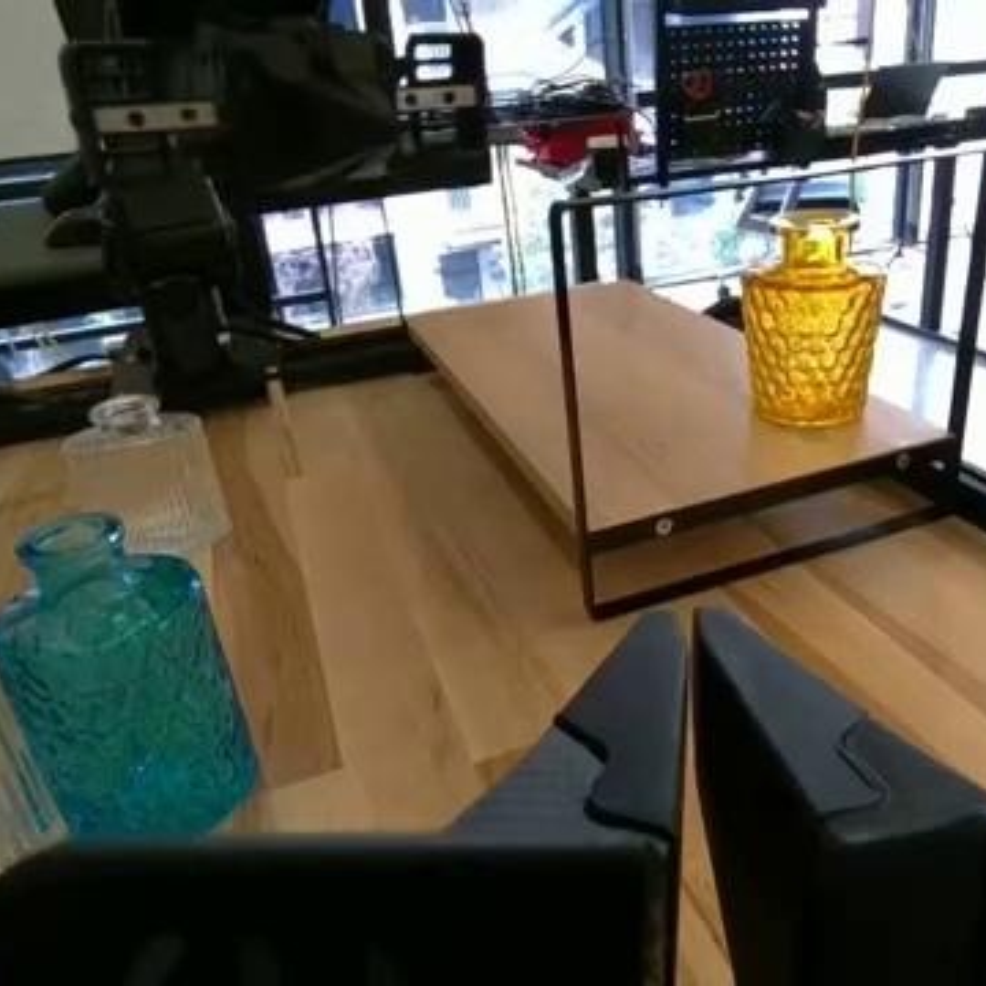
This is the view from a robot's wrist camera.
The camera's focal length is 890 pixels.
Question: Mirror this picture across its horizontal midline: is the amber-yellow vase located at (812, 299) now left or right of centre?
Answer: right

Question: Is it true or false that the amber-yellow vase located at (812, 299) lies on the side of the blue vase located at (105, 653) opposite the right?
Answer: false

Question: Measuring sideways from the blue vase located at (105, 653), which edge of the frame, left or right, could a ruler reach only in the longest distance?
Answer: right

